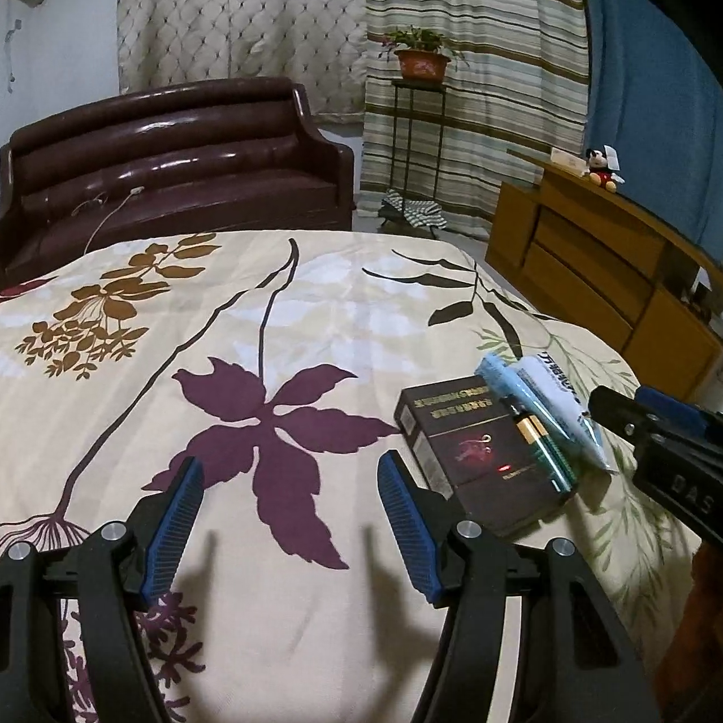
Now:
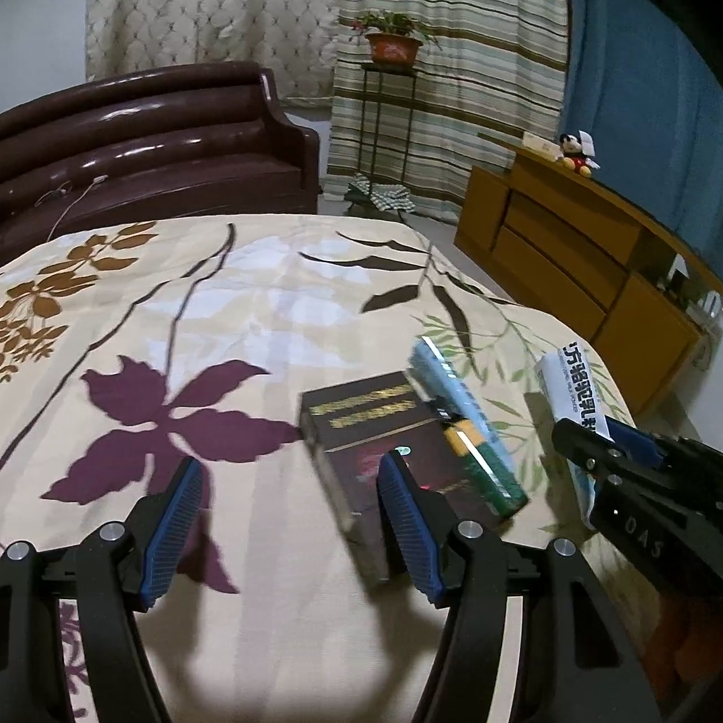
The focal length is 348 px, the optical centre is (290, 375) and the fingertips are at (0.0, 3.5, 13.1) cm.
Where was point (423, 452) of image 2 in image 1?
[502, 440]
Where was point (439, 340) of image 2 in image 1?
[496, 350]
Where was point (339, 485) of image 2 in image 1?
[438, 466]
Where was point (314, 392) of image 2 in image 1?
[412, 389]
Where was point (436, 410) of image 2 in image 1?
[509, 406]
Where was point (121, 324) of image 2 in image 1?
[205, 328]
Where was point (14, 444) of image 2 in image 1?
[103, 438]
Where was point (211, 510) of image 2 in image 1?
[318, 495]
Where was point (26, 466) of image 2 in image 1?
[120, 459]
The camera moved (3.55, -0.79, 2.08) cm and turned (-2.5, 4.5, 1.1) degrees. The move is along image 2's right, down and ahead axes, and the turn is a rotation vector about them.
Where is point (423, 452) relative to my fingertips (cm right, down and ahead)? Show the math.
Match in image 1: (502, 440)
Lens distortion: too large to triangulate
Depth ≈ 13.4 cm
Right of the camera ≈ 5.5 cm
Down from the camera ≈ 3.2 cm
Offset = (right, down, depth) - fingertips = (5.5, 3.2, 13.4) - (0.0, 3.5, 13.1) = (5.5, -0.3, 0.3) cm
Between the fingers? no
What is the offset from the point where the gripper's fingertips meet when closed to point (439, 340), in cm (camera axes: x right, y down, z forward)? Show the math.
Match in image 1: (496, 350)
Lens distortion: too large to triangulate
Depth ≈ 21.5 cm
Right of the camera ≈ 9.9 cm
Down from the camera ≈ -2.4 cm
Offset = (right, down, depth) - fingertips = (9.9, -2.4, 21.5) - (0.0, 3.5, 13.1) = (9.9, -5.9, 8.4) cm
Between the fingers? no
